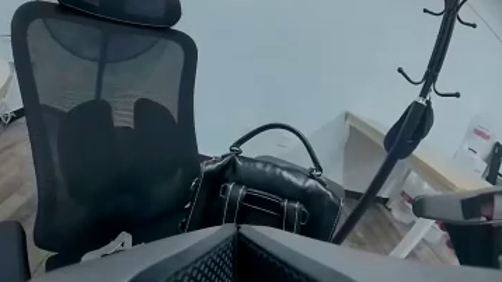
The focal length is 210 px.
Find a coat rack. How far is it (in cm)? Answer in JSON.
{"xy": [401, 142], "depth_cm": 69.8}
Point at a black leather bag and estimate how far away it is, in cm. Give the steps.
Pixel: (239, 188)
Edge pixels: (200, 175), (333, 184)
Apparent size = √((333 − 200)² + (184 − 175)²) = 133 px
True size ≈ 14.2 cm
Distance from the camera = focal length × true size / apparent size = 210 × 14.2 / 133 = 22.4 cm
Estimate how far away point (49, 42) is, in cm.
35.0
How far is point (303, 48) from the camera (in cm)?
131.6
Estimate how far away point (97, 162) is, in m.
0.422
